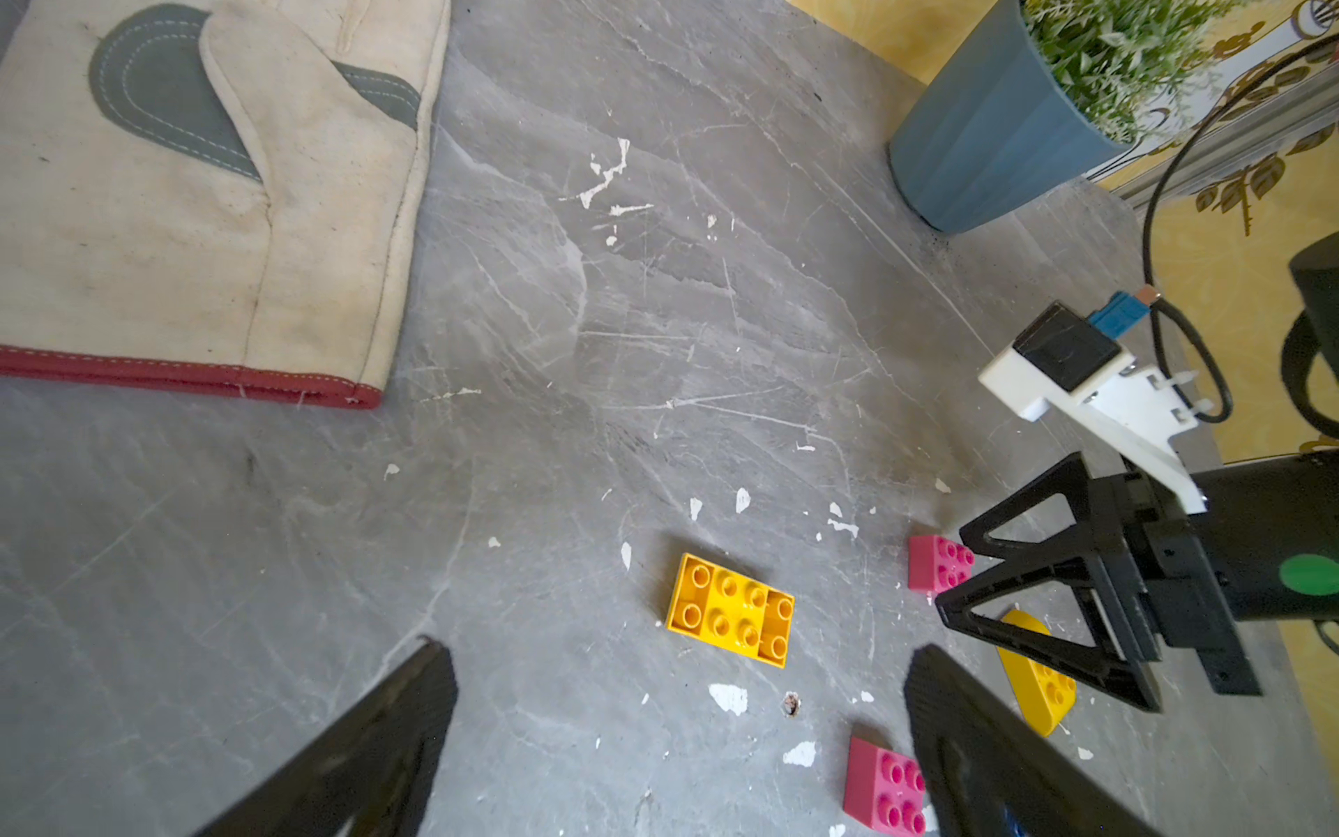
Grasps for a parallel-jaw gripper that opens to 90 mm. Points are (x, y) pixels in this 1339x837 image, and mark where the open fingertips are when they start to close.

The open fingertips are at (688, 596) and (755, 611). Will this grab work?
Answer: No

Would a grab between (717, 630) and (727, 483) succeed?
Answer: No

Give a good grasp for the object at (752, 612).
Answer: [[709, 673], [733, 553]]

